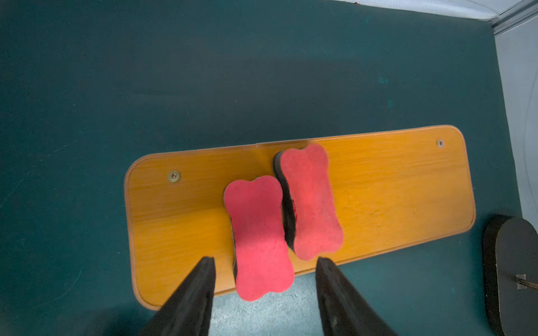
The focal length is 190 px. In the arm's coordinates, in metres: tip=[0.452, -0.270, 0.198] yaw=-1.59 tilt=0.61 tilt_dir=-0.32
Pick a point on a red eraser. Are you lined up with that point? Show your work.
Red eraser: pixel (264, 273)
Going straight down, the gripper lands at: (258, 253)
Error right in the picture: about 0.004 m
Error up in the picture: about -0.012 m
Picture right, in the arm's axes = (cos(yaw), sin(yaw)) = (cos(-1.59), sin(-1.59)) = (-0.019, -1.000)
Picture up, in the arm's axes = (-sin(yaw), cos(yaw)) = (1.000, -0.019)
Move = error right * picture right + error up * picture up = 0.004 * (-0.019, -1.000) + (-0.012) * (1.000, -0.019) = (-0.012, -0.004) m
Goal = tip + move = (0.452, -0.270) + (-0.012, -0.004) = (0.440, -0.274) m
Distance to move = sqrt((-0.012)^2 + (-0.004)^2) = 0.013 m
Lined up (within 0.02 m)? 0.013 < 0.02, so yes
